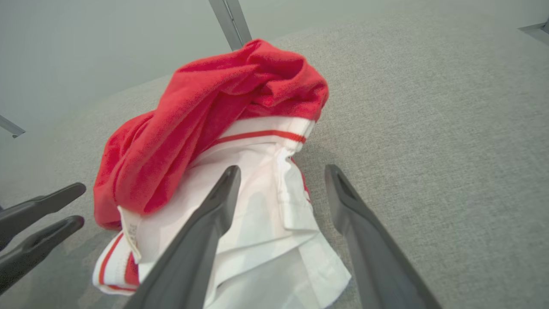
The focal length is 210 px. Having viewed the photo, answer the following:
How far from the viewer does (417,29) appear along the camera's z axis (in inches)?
10.36

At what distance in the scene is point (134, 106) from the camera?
0.330 metres

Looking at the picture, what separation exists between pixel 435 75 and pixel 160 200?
0.268 meters

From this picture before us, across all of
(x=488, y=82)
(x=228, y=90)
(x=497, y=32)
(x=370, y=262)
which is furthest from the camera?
(x=497, y=32)

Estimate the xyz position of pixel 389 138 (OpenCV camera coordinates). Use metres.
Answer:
(0.097, -0.013, 0.179)

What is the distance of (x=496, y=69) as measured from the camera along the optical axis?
196 millimetres

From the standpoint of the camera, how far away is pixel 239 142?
141mm

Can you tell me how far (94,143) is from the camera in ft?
0.969

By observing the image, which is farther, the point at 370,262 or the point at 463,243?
the point at 463,243

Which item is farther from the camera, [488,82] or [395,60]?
[395,60]

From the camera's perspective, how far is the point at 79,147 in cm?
30.1

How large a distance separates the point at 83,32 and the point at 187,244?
0.813m

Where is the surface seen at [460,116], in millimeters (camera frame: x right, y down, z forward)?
(158, -32, 175)

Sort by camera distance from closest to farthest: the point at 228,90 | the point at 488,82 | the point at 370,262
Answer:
1. the point at 370,262
2. the point at 228,90
3. the point at 488,82

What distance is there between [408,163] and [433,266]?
72 mm

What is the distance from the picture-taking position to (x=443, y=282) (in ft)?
0.398

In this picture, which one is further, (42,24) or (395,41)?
(42,24)

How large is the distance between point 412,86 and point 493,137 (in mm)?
80

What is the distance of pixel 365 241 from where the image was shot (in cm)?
6.7

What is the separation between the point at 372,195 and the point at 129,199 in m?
0.159

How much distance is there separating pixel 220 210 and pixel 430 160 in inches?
6.43

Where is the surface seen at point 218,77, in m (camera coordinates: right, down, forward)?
(-0.028, -0.039, 0.106)

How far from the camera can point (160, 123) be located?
0.339 ft
